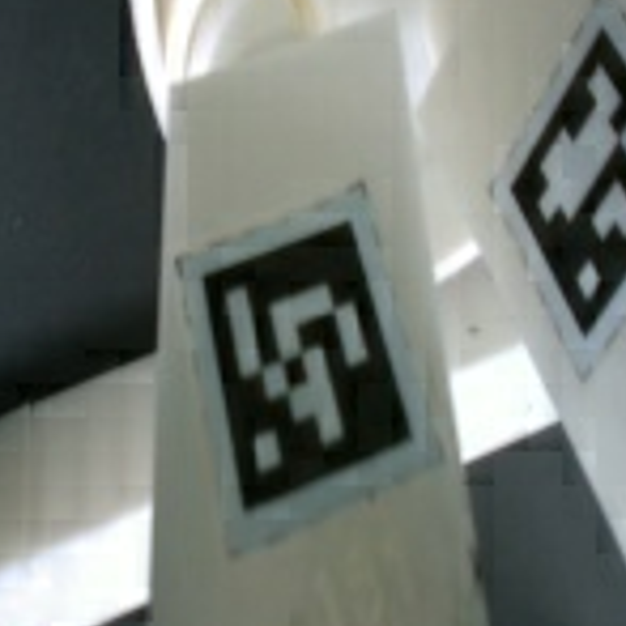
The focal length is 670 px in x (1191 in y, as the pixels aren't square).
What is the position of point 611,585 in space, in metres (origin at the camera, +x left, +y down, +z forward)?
(-0.122, 0.063, 0.287)

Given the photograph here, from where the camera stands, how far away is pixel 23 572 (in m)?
0.158

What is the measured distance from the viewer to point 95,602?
167 mm

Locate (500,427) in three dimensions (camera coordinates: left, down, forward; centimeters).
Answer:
(-5.0, 1.7, 18.4)

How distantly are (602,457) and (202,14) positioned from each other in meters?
0.076

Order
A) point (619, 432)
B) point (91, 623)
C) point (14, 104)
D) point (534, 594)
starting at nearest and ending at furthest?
1. point (619, 432)
2. point (14, 104)
3. point (91, 623)
4. point (534, 594)

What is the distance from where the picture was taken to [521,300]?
0.411ft

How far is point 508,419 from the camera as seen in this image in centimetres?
18.3

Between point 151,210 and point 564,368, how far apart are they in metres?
0.098

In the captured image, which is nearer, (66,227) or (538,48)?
(538,48)

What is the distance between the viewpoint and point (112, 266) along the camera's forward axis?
0.170m

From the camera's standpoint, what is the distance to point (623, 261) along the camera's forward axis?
0.113 m

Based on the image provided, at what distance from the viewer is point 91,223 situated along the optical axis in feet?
0.537

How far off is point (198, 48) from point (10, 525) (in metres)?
0.094

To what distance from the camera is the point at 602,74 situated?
4.63 inches

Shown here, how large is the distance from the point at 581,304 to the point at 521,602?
175 mm

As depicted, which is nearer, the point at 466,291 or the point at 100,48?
the point at 100,48

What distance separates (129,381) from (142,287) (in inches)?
0.61

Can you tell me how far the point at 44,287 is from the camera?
167 mm

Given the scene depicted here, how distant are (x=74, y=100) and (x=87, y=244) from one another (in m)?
0.023

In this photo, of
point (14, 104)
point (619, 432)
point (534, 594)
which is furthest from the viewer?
point (534, 594)

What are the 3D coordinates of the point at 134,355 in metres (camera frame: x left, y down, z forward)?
(0.049, 0.007, 0.181)

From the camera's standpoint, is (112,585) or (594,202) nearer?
(594,202)
